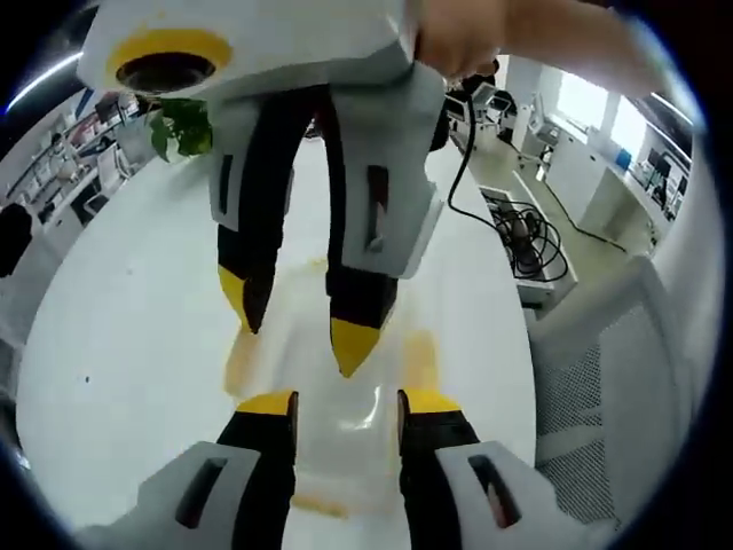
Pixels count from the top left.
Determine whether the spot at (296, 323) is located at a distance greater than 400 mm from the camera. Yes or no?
no

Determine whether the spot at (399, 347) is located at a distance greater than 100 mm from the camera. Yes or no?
yes

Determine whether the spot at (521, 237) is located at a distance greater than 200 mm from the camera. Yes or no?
yes

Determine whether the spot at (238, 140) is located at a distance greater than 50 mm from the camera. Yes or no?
yes

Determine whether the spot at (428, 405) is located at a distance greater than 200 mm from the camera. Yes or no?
no

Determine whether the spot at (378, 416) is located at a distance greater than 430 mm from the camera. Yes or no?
no

